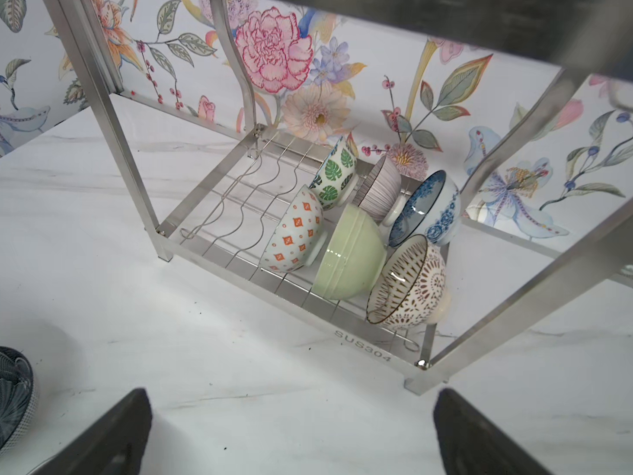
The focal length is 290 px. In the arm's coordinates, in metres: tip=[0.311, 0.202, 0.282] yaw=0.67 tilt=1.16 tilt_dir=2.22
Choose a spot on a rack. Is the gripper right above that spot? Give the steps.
Rack: pixel (215, 229)
Spot straight below the gripper: (275, 467)
Gap right in the picture ~ -0.104 m
Gap up in the picture ~ 0.297 m
Picture right, in the arm's axes = (cos(yaw), sin(yaw)) = (cos(0.67), sin(0.67)) = (0.784, 0.621)
Picture up, in the arm's axes = (-sin(yaw), cos(yaw)) = (-0.621, 0.784)
Move = gap right * picture right + gap up * picture up = -0.104 * (0.784, 0.621) + 0.297 * (-0.621, 0.784) = (-0.266, 0.168) m
Goal = tip + move = (0.311, 0.202) + (-0.266, 0.168) = (0.045, 0.370) m
Distance to move = sqrt((-0.266)**2 + 0.168**2) = 0.315 m
Lined up (within 0.02 m)? 0.315 >= 0.02, so no
